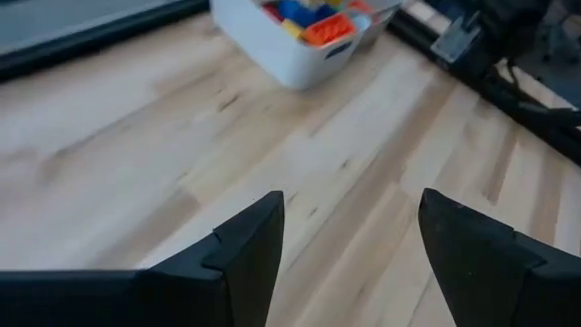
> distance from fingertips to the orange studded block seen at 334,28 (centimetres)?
I estimate 34.0 cm.
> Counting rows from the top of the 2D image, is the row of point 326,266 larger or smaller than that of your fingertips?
The row number is larger for point 326,266.
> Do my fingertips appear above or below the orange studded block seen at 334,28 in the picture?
In the picture, the fingertips are below the orange studded block seen at 334,28.
